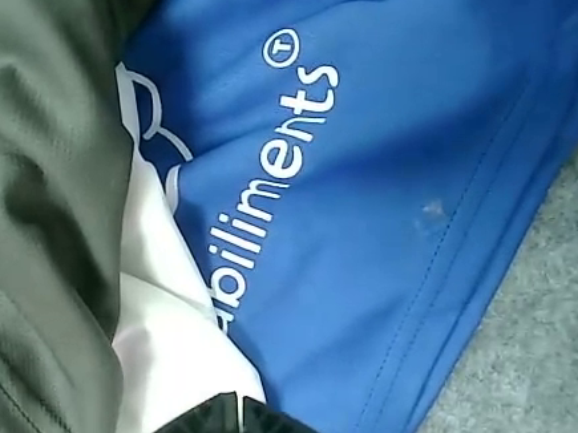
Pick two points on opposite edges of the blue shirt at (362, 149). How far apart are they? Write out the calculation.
Physical size ≈ 14.2 cm
Edges: (143, 28), (521, 237)
Apparent size = √((521 - 143)² + (237 - 28)²) = 432 px
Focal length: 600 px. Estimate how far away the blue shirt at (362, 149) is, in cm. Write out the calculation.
Distance from the camera = focal length · physical size / apparent size = 600 · 14.2 / 432 = 19.7 cm
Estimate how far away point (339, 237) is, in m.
0.207
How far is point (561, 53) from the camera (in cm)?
18.0
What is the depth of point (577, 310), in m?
0.204
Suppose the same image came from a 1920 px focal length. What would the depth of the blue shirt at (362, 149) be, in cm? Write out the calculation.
Distance from the camera = focal length · physical size / apparent size = 1920 · 14.2 / 432 = 63.1 cm
